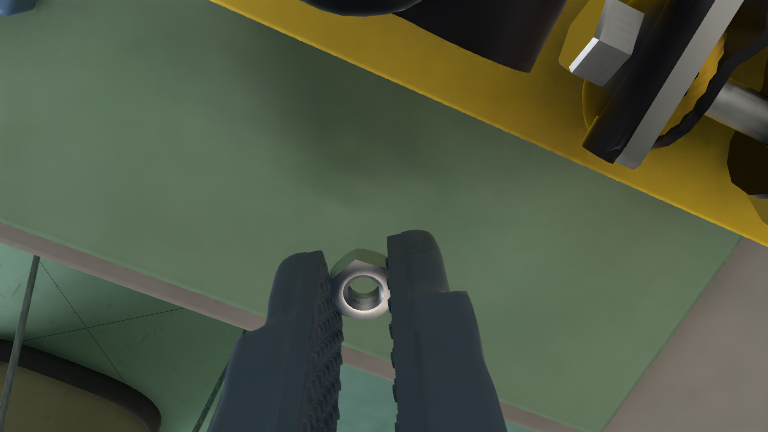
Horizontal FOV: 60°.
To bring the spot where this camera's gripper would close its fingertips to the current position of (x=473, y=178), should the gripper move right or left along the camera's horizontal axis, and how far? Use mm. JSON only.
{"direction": "right", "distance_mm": 29}

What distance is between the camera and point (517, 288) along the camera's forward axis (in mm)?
194

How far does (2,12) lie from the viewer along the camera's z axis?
5.82 inches

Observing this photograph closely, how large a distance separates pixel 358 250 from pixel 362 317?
15 millimetres

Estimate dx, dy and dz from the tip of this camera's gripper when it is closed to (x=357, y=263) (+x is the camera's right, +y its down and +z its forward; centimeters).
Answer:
(-0.1, -0.4, -0.8)

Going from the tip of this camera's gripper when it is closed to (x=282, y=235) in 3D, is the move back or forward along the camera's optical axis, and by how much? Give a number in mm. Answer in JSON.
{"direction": "forward", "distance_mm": 34}

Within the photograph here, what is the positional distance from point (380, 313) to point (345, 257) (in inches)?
0.57

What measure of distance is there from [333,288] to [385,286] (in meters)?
0.011

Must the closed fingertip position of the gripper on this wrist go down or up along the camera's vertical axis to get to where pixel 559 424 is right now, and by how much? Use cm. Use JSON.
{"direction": "down", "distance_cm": 5.8}

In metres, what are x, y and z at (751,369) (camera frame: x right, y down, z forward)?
(0.124, 0.052, 0.226)

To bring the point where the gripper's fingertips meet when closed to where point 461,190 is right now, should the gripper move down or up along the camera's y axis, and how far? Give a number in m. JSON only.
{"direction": "up", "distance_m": 0.021}

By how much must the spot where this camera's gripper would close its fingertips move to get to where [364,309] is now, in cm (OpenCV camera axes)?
(0.0, 0.6, -0.4)

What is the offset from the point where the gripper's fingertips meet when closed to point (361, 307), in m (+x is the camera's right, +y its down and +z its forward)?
(0.000, 0.006, -0.004)

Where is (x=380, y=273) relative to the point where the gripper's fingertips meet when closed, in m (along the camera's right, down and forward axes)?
(0.004, -0.002, -0.008)

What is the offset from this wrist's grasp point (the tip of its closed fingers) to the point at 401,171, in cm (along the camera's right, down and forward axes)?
(0.9, -2.6, 2.7)

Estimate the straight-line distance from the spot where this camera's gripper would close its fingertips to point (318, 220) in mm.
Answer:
38

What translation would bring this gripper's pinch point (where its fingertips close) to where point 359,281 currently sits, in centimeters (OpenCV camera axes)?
(-0.3, 0.4, 4.0)

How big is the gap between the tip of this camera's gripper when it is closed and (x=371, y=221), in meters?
0.035

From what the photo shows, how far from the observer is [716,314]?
217 mm

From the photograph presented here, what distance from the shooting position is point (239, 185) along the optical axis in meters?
0.180
